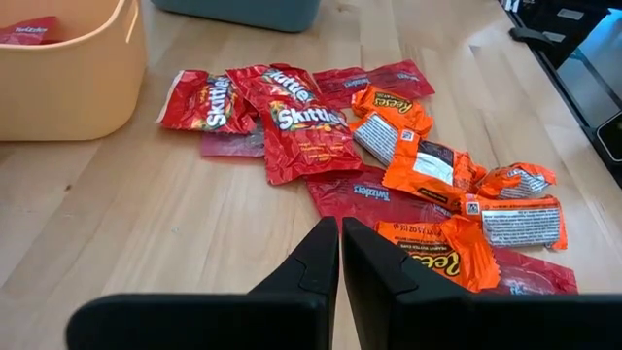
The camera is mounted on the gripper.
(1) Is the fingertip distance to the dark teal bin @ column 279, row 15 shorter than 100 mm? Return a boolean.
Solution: false
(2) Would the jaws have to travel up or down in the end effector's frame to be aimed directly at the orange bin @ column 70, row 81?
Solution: up
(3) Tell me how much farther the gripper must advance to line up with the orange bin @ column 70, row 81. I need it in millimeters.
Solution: 81 mm
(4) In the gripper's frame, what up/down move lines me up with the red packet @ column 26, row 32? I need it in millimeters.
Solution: up: 79 mm
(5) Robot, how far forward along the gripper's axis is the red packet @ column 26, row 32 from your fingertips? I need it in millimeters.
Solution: 165 mm
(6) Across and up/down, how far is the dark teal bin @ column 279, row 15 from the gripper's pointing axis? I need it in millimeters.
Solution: left: 47 mm, up: 104 mm
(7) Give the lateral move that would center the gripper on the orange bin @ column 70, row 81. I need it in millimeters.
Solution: left: 144 mm
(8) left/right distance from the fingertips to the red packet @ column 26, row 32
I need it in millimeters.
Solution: left: 230 mm
